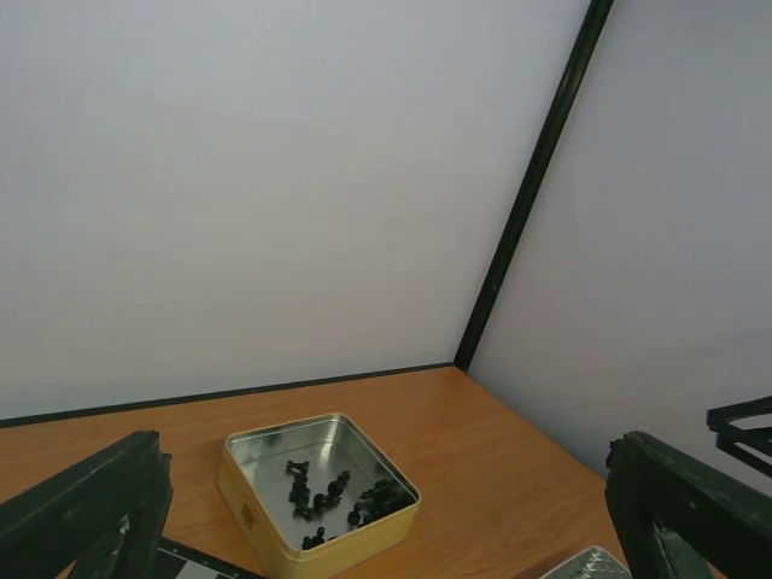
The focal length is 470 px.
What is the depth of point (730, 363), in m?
0.728
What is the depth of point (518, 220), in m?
1.001
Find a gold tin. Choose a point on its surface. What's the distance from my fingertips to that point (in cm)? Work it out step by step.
Where the fingertips would meet: at (388, 463), depth ≈ 9.5 cm
Gold tin: at (261, 512), depth ≈ 47.8 cm
Ahead = object depth − fingertip depth = 47.8 − 9.5 = 38.3 cm
Right of the fingertips ≈ -12.5 cm
Down from the fingertips ≈ 19.1 cm
Straight-line distance = √(ahead² + right² + down²) = √(38.3² + (-12.5)² + 19.1²) = 44.6 cm
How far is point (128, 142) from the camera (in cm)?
53.1
